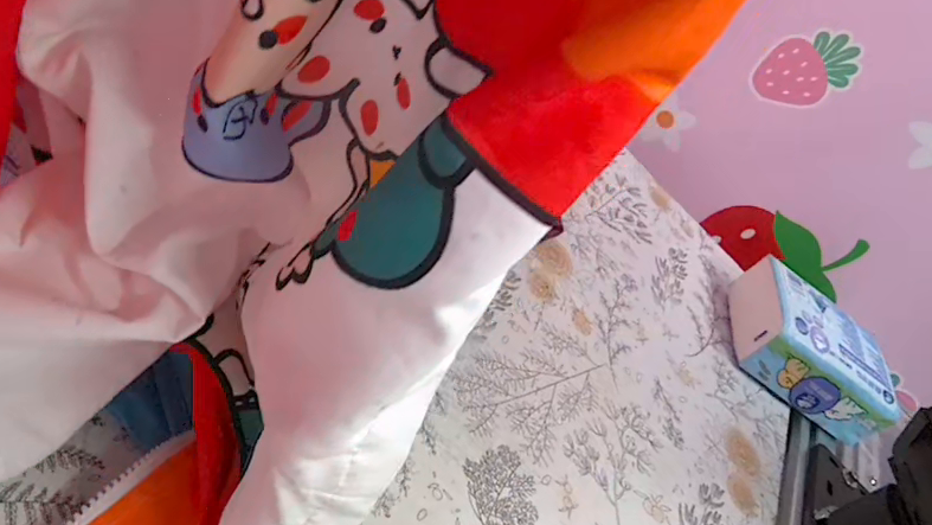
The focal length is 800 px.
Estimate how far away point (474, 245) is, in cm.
18.8
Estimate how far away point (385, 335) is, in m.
0.203
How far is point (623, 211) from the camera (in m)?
0.713
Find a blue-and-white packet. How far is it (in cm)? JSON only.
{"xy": [812, 349], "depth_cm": 64.4}
